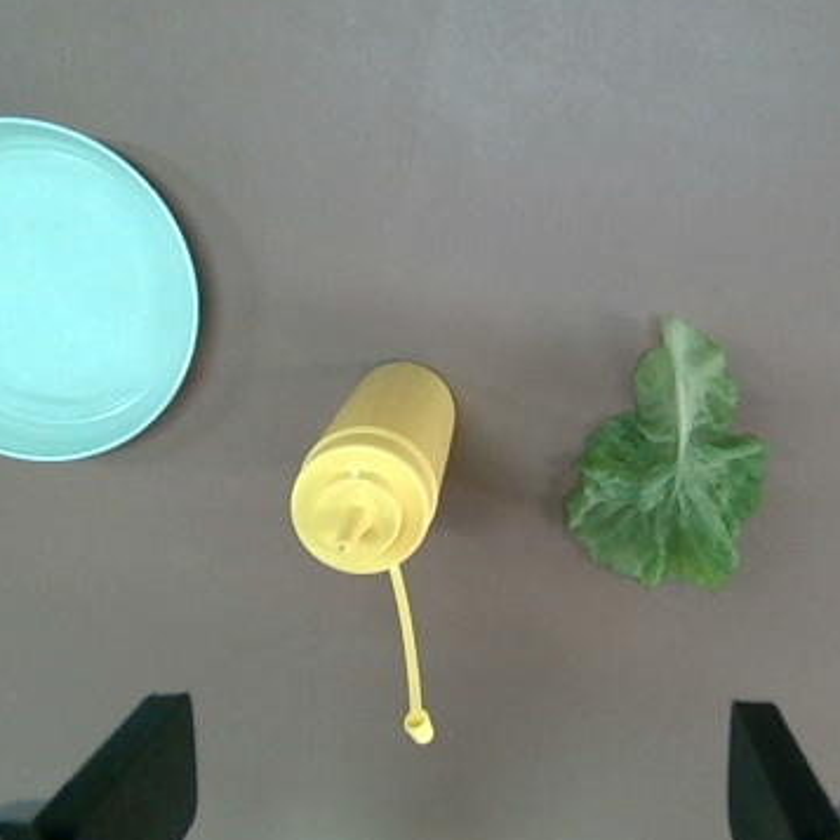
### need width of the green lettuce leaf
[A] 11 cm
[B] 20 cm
[A]

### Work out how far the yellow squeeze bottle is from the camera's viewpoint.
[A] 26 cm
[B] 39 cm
[B]

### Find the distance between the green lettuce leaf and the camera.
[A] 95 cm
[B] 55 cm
[B]

